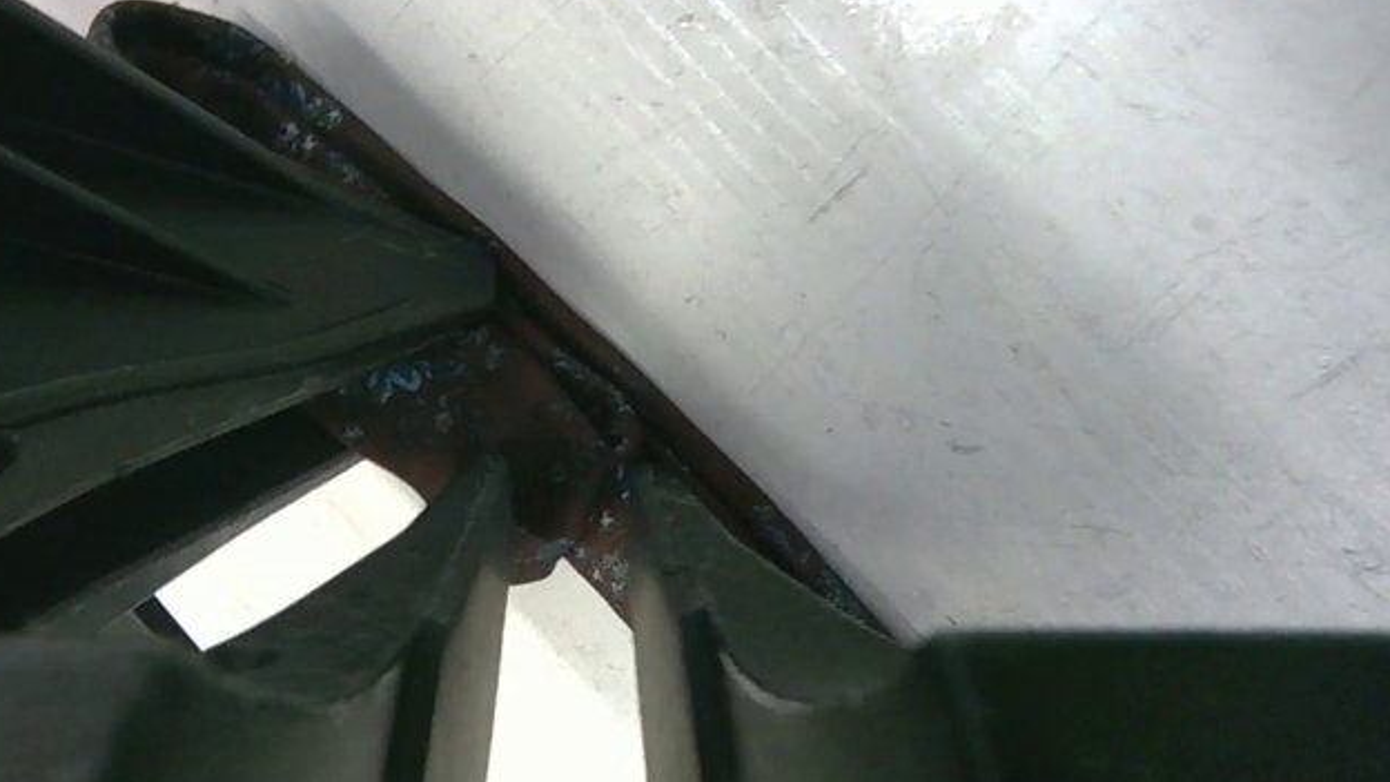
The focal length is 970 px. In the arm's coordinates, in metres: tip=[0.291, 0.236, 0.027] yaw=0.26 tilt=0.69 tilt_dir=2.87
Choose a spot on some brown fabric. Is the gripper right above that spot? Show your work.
Brown fabric: at (524, 391)
Where the gripper would land: (573, 473)
Gap right in the picture ≈ -0.010 m
Gap up in the picture ≈ 0.011 m
Picture right, in the arm's axes = (cos(yaw), sin(yaw)) = (cos(0.26), sin(0.26)) = (0.966, 0.257)
Picture up, in the arm's axes = (-sin(yaw), cos(yaw)) = (-0.257, 0.966)
Move = gap right × picture right + gap up × picture up = -0.010 × (0.966, 0.257) + 0.011 × (-0.257, 0.966) = (-0.012, 0.008) m
New position = tip + move = (0.291, 0.236) + (-0.012, 0.008) = (0.279, 0.244) m
Length of the move = √((-0.012)² + 0.008²) = 0.014 m
Lined up (within 0.02 m)? 0.014 < 0.02, so yes
